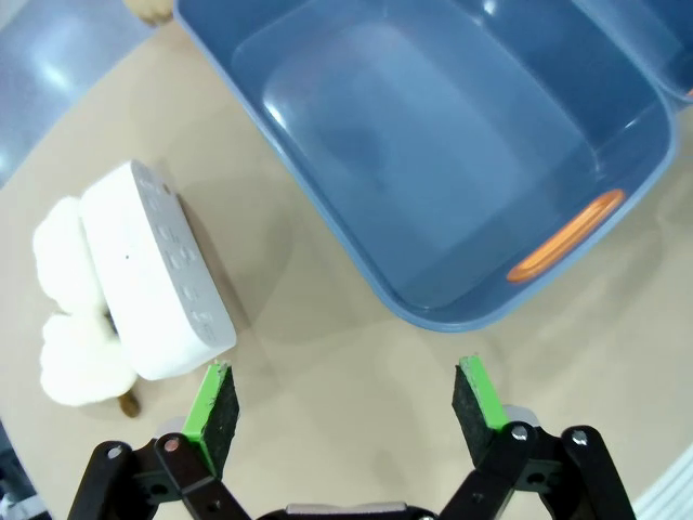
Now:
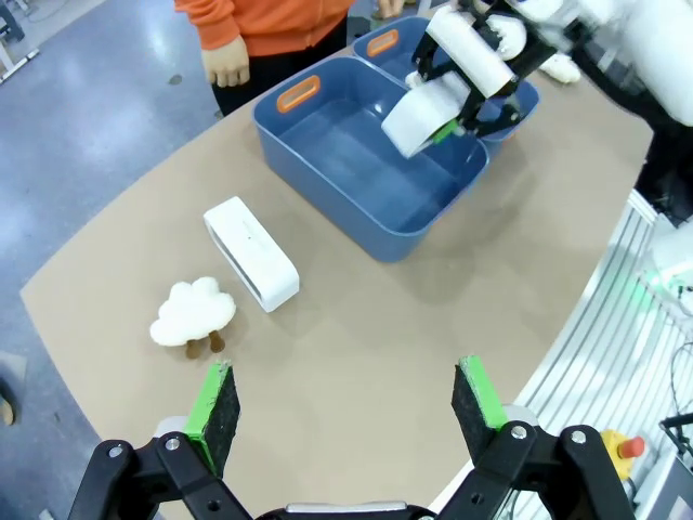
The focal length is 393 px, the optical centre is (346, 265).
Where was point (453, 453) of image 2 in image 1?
out of view
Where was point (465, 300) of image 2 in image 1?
[546, 404]
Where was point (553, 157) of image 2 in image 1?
out of view
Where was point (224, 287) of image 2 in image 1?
hidden
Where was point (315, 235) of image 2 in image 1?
[291, 230]
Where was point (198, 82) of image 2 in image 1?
out of view
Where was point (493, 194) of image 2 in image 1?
[649, 190]
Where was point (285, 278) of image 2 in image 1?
[179, 351]
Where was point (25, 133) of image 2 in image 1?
[81, 25]
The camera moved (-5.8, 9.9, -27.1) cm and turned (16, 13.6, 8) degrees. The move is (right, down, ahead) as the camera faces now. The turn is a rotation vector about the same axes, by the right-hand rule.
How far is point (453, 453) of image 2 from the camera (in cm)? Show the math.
Same point in image 1: out of view, so can't triangulate
Estimated depth ≈ 42.6 cm
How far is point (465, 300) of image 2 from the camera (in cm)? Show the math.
Same point in image 1: (546, 404)
Lens distortion: too large to triangulate
Estimated depth ≈ 50.2 cm
